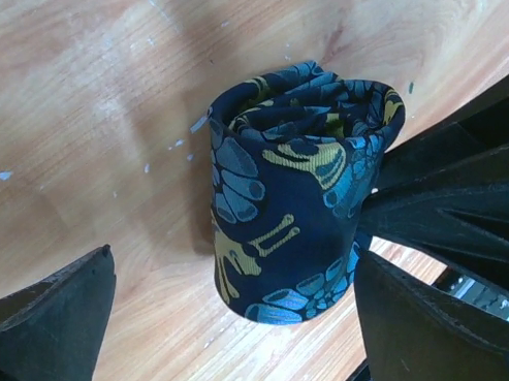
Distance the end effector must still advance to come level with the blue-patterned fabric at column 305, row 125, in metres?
0.046 m.

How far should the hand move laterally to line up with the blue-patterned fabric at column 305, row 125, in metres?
Right: 0.026 m.

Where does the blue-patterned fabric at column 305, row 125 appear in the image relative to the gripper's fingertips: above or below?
Above.

